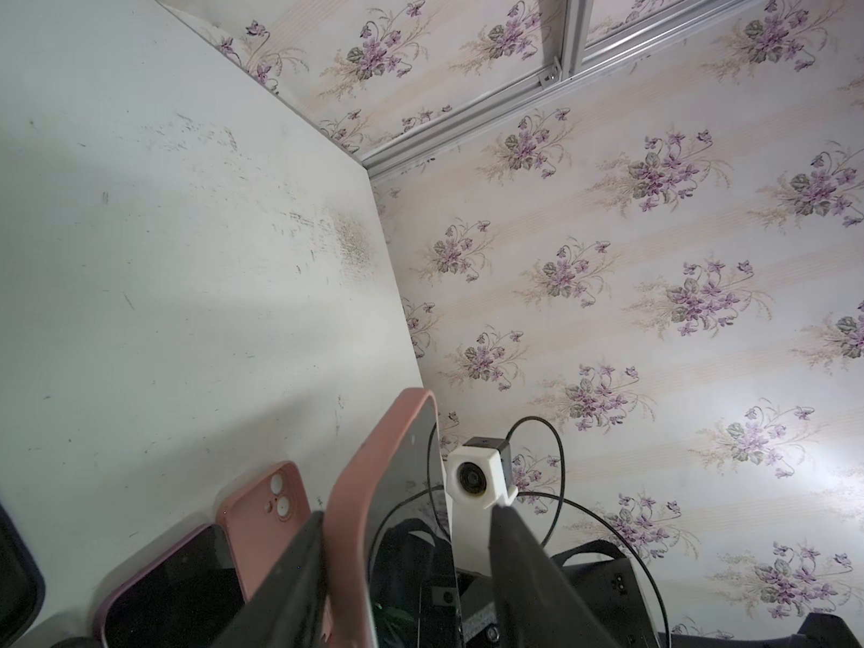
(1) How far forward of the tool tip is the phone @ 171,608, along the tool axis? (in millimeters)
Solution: 46
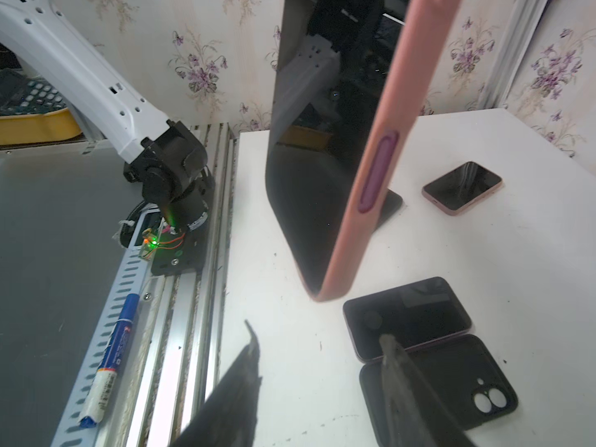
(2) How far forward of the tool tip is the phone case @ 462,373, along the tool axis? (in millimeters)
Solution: 130
